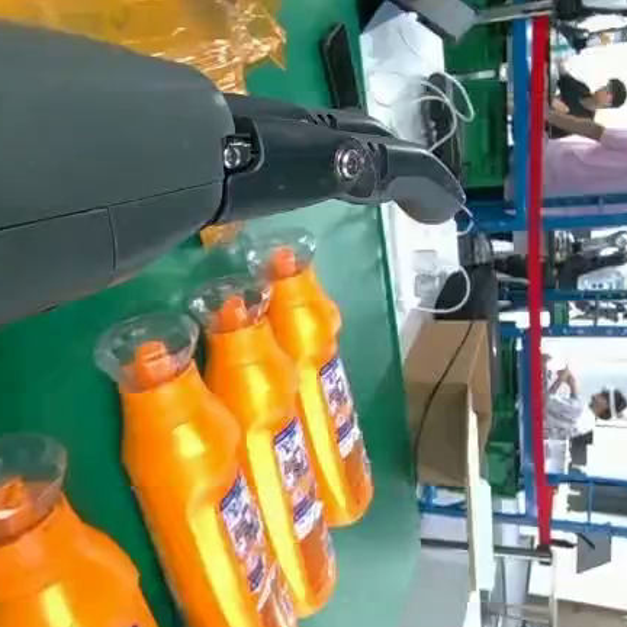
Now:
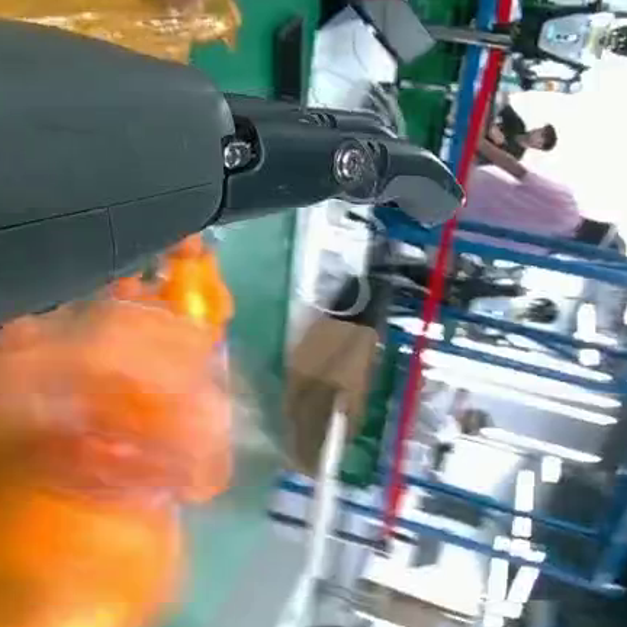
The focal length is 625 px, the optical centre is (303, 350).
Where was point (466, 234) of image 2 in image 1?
[555, 210]
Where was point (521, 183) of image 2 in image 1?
[601, 143]
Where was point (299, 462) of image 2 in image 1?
[440, 474]
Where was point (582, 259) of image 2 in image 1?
out of view
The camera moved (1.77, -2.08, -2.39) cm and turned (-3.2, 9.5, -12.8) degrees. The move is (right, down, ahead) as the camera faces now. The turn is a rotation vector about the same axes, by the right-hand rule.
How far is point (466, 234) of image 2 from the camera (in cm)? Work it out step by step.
Same point in image 1: (555, 210)
Lens distortion: small
Without the rotation = (555, 210) rotated by (3.2, -9.5, 12.8) degrees = (471, 228)
Disparity in y = 228 - 234 = -6 px, too small to triangulate
Depth ≈ 237.8 cm
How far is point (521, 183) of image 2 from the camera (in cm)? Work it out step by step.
Same point in image 1: (601, 143)
Lens distortion: small
Without the rotation = (601, 143) rotated by (3.2, -9.5, 12.8) degrees = (526, 176)
Disparity in y = 176 - 183 = -7 px, too small to triangulate
Depth ≈ 226.6 cm
